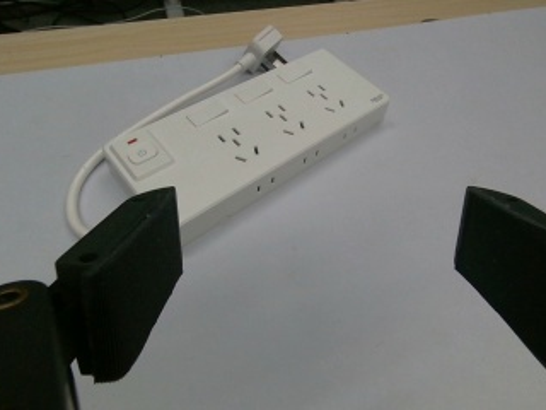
[request] What depth does the camera see pixel x=502, y=31 at? No need to be exact. Tell me briefly.
[reply] 43cm from the camera.
[request] Okay, pixel x=202, y=84 versus the strip seen at x=265, y=144: which one's closer to the camera? Answer in a sentence.
[reply] The strip seen at x=265, y=144 is nearer the lens.
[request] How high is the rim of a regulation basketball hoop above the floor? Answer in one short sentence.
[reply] The rim is 10 feet, or about 3.05 metres, above the floor.
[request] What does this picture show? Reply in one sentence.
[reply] A white power strip with its cable and plug lies on a pale surface, with two dark gripper fingers in the foreground.
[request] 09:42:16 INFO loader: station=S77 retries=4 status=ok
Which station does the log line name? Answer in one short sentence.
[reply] The log line names station S77.
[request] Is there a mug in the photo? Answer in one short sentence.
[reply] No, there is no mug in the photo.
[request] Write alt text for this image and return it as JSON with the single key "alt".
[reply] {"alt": "White power strip with a coiled-back cable on a pale tabletop, seen between two black gripper fingers"}
